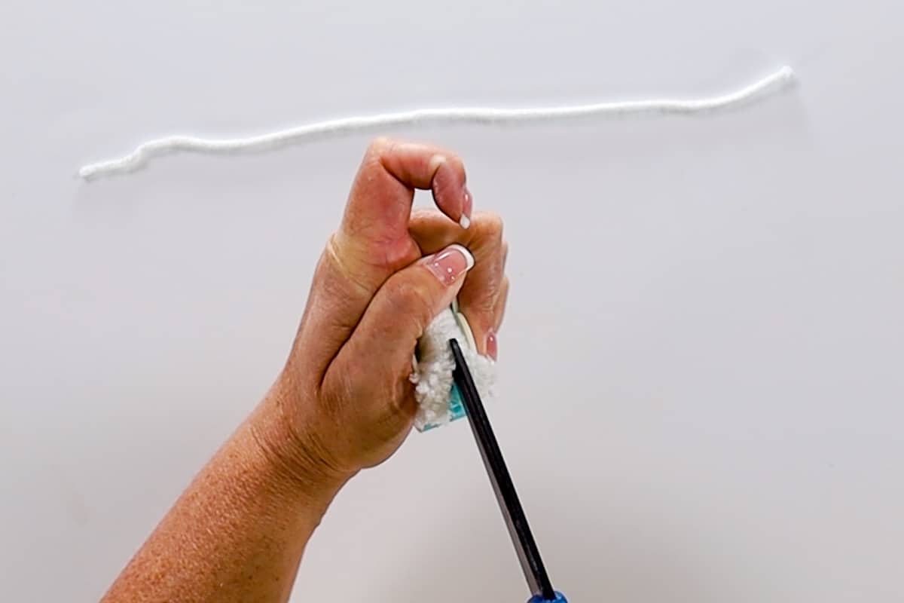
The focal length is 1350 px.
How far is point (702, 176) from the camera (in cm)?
62.9
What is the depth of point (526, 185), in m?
0.637
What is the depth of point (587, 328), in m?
0.639
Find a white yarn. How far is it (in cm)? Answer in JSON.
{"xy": [431, 116], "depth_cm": 63.9}
